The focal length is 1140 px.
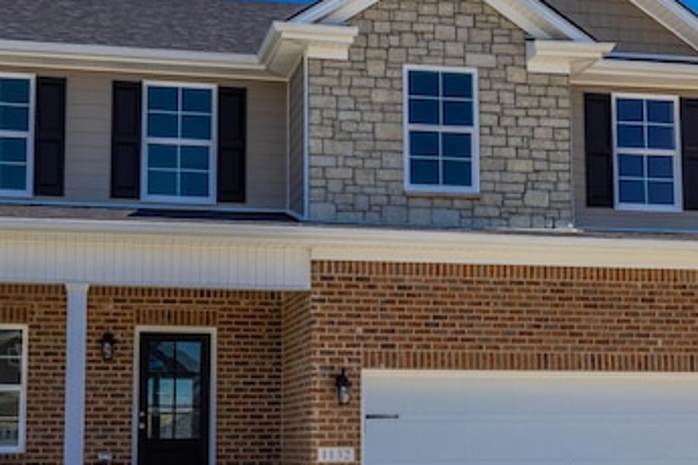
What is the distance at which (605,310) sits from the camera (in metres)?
13.1

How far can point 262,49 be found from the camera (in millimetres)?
14281

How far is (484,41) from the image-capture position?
1408cm

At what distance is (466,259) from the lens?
1279cm

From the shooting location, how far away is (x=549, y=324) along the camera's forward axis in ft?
42.3

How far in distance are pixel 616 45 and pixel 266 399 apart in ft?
22.2

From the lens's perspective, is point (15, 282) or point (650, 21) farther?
point (650, 21)

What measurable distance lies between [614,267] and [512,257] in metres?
1.21

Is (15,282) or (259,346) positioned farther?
(259,346)

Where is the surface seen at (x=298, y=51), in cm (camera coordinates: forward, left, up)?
(1386, 61, 216)

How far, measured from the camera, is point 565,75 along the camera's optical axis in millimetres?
14240

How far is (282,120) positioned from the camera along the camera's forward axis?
14871mm

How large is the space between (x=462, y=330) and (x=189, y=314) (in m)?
3.57

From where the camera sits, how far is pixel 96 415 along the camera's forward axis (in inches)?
537

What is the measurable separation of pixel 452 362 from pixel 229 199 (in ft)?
12.3

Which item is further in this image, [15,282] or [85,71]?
[85,71]

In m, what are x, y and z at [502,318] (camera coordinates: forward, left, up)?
(12.80, -1.71, -0.96)

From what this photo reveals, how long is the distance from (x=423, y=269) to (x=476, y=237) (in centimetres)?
68

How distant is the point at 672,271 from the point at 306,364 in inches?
172

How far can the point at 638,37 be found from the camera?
15973mm

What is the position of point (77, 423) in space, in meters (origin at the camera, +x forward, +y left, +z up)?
(11.67, 2.81, -1.98)
